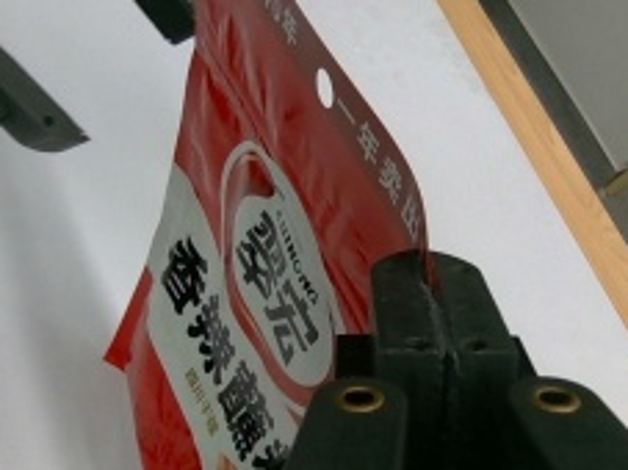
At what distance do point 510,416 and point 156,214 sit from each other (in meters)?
0.31

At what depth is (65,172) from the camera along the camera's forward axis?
34.6 centimetres

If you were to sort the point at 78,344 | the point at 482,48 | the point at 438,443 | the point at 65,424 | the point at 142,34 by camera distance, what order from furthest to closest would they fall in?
the point at 482,48
the point at 142,34
the point at 78,344
the point at 65,424
the point at 438,443

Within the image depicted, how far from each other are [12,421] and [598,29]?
156.5 cm

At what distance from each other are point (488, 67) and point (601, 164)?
1114 mm

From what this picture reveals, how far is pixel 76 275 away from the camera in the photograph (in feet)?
1.04

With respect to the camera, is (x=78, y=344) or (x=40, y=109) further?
(x=78, y=344)

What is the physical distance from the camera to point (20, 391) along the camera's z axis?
0.28m

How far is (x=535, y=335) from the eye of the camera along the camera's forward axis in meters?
0.41

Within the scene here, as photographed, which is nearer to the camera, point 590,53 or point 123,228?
point 123,228

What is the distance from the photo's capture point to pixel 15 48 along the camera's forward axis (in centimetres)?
37.5

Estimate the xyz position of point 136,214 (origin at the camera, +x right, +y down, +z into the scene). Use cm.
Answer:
(-9.8, -1.1, 34.8)

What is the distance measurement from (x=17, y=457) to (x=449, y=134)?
0.36m

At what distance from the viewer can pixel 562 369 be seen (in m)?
0.40

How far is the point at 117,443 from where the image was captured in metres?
0.28

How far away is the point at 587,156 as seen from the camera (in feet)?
5.04

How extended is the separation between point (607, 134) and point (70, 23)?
4.695ft

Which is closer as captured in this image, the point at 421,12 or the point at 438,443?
the point at 438,443

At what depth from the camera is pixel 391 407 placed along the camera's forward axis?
68 millimetres

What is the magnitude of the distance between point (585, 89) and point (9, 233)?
1524 mm

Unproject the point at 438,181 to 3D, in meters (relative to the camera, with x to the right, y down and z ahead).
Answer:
(0.095, -0.040, 0.449)

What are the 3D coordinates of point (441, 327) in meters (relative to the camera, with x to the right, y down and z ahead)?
(0.018, 0.013, 0.085)

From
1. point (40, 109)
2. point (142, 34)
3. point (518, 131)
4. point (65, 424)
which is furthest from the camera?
point (518, 131)
